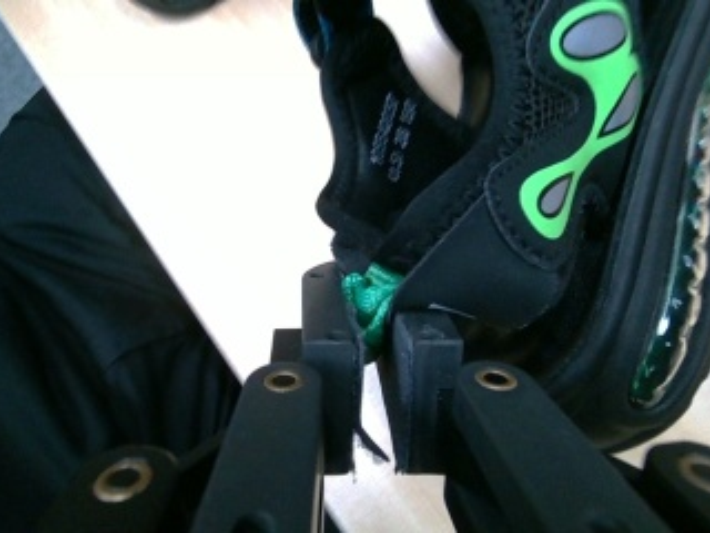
In camera coordinates, point x=227, y=345 has a depth of 7 in.
The camera sees point x=267, y=238 at a depth of 8 in.
For point x=114, y=36 versus point x=702, y=352, the deeper object is point x=114, y=36.
Comparing point x=553, y=109 with point x=129, y=272, the object at greater depth is point x=129, y=272.
In camera coordinates, point x=218, y=367 has a depth of 11 in.
